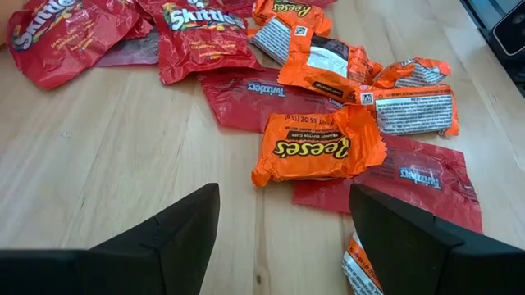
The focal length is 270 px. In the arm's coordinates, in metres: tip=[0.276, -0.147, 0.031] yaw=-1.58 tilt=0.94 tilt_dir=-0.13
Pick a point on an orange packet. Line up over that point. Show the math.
Orange packet: at (317, 146)
Spot straight below the gripper: (272, 225)
Gap right in the image ≈ 0.024 m
Gap up in the image ≈ 0.041 m
Image right, in the arm's axes = (cos(yaw), sin(yaw)) = (cos(-1.58), sin(-1.58)) = (-0.009, -1.000)
Image up, in the arm's axes = (-sin(yaw), cos(yaw)) = (1.000, -0.009)
Move = gap right × image right + gap up × image up = 0.024 × (-0.009, -1.000) + 0.041 × (1.000, -0.009) = (0.041, -0.024) m
Target = tip + move = (0.276, -0.147) + (0.041, -0.024) = (0.317, -0.171) m
Distance to move = √(0.041² + (-0.024)²) = 0.048 m
Lined up before moving (within 0.02 m)? 0.048 ≥ 0.02, so no
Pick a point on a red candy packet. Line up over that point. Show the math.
Red candy packet: at (244, 93)
Spot straight below the gripper: (272, 225)
Gap right in the image ≈ -0.020 m
Gap up in the image ≈ 0.086 m
Image right, in the arm's axes = (cos(yaw), sin(yaw)) = (cos(-1.58), sin(-1.58)) = (-0.009, -1.000)
Image up, in the arm's axes = (-sin(yaw), cos(yaw)) = (1.000, -0.009)
Move = gap right × image right + gap up × image up = -0.020 × (-0.009, -1.000) + 0.086 × (1.000, -0.009) = (0.086, 0.019) m
Target = tip + move = (0.276, -0.147) + (0.086, 0.019) = (0.362, -0.128) m
Distance to move = √(0.086² + 0.019²) = 0.088 m
Lined up before moving (within 0.02 m)? 0.088 ≥ 0.02, so no
